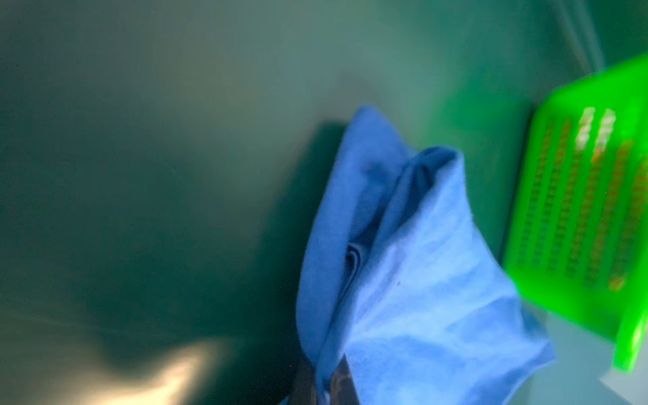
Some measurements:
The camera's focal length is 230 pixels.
> Pixel (534, 167) or pixel (164, 92): which one is nearer the camera?
A: pixel (534, 167) B: pixel (164, 92)
B
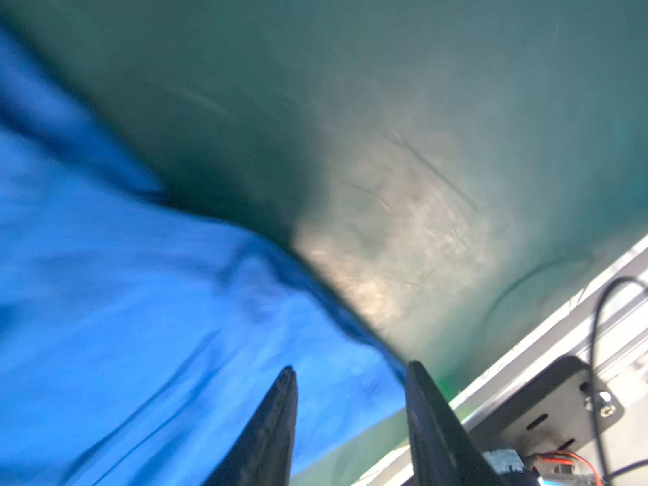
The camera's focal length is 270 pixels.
> Pixel (562, 417) or pixel (317, 321): which one is nearer the camera?
A: pixel (317, 321) B: pixel (562, 417)
A
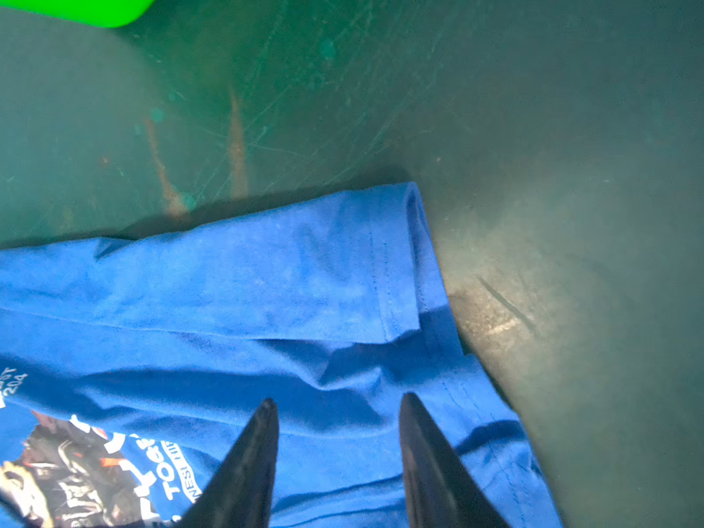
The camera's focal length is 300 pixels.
> Pixel (59, 165) or pixel (608, 111): which one is nearer the camera?
A: pixel (608, 111) B: pixel (59, 165)
A
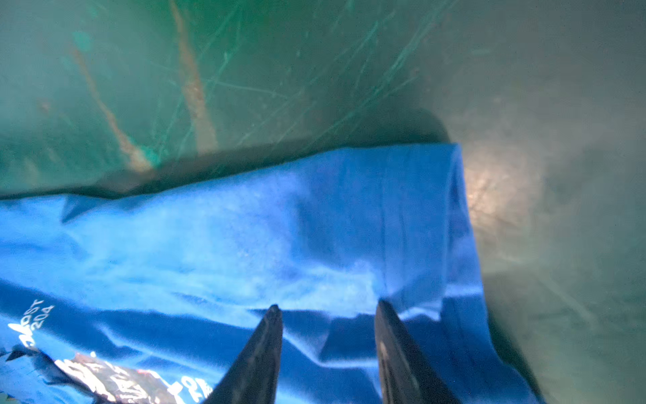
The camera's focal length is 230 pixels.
> Pixel (160, 340) or pixel (112, 162): which one is nearer the camera?
A: pixel (160, 340) B: pixel (112, 162)
B
